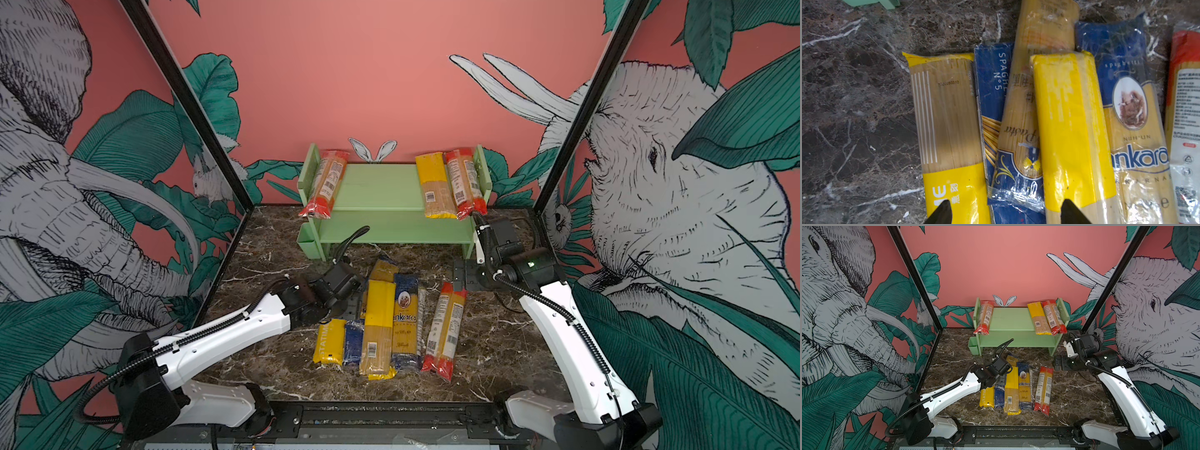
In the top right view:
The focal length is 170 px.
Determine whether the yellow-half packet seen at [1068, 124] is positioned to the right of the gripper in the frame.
yes

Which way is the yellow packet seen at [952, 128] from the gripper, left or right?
left

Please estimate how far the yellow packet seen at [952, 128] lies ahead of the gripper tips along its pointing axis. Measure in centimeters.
about 11.8 cm

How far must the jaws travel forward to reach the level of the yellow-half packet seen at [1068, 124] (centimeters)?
about 7.8 cm

